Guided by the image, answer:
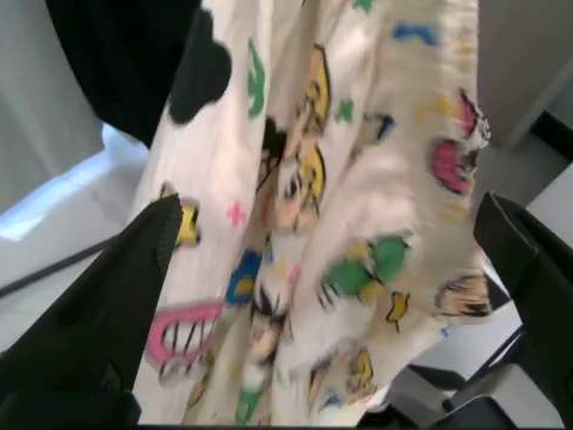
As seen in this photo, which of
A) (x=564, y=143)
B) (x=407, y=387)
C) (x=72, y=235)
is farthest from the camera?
(x=564, y=143)

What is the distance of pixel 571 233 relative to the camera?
2.460 feet

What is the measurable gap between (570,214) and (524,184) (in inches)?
24.33

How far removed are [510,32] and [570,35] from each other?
0.167m

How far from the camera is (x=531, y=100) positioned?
48.54 inches

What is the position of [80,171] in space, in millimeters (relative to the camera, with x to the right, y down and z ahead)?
(-550, -115, 1046)

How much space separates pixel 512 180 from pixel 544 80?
1.069 ft

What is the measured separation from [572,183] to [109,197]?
104.2 cm

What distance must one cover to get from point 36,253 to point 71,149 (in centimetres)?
31.8

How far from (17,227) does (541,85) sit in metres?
1.531

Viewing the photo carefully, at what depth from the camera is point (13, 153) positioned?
3.295 ft

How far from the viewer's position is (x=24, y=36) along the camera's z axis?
87.4cm

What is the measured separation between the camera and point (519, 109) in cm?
126.9

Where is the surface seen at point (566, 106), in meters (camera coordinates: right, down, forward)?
(0.964, -0.373, 1.300)

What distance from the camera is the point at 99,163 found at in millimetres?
1071

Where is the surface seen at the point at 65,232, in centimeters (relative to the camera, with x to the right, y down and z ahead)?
(-53.4, 4.3, 94.3)

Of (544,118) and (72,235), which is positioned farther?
(544,118)

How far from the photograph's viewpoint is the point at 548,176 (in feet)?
4.330

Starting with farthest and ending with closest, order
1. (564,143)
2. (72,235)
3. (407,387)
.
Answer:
(564,143)
(72,235)
(407,387)

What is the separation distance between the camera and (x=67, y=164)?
105.0 cm

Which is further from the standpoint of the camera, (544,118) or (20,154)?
(544,118)

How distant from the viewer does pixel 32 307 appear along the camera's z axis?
2.742 feet
